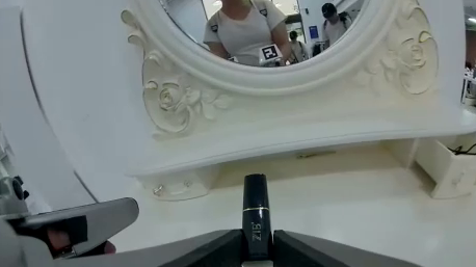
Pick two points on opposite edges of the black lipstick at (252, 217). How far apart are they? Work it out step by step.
Real span ≈ 2.1 cm
Edge pixels: (242, 218), (269, 216)
Apparent span = √((269 − 242)² + (218 − 216)²) = 27 px
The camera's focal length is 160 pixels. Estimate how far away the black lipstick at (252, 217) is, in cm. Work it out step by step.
Distance = focal length × real span / apparent span = 160 × 2.1 / 27 = 12.4 cm
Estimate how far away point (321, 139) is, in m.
0.21
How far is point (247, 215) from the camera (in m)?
0.12
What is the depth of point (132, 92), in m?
0.34
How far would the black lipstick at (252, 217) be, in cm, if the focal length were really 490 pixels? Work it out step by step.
Distance = focal length × real span / apparent span = 490 × 2.1 / 27 = 38.1 cm
